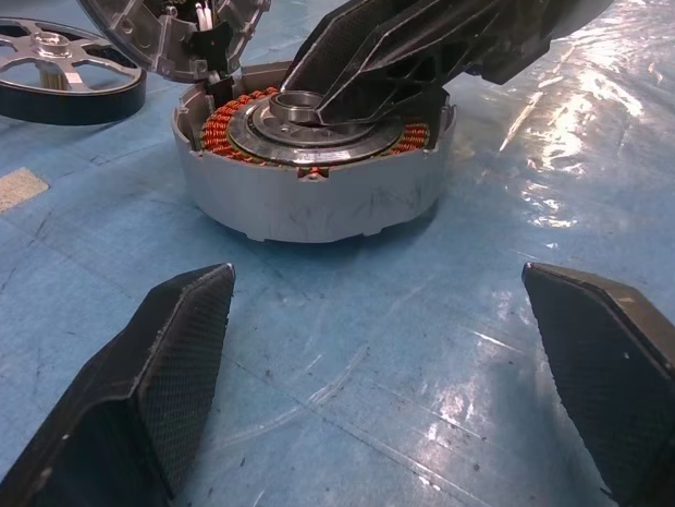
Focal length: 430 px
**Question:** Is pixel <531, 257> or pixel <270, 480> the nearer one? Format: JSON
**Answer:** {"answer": "pixel <270, 480>"}

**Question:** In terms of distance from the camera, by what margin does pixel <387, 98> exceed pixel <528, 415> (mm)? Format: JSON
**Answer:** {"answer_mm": 39}

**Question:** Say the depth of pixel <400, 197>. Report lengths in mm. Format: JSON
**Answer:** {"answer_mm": 125}

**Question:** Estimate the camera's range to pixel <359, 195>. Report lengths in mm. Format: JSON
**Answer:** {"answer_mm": 118}

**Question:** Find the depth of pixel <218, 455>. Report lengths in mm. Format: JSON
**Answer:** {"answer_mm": 90}

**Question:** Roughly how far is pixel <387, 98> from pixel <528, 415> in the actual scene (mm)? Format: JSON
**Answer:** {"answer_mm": 99}

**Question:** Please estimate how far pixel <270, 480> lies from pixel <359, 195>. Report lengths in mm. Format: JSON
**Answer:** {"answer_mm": 73}

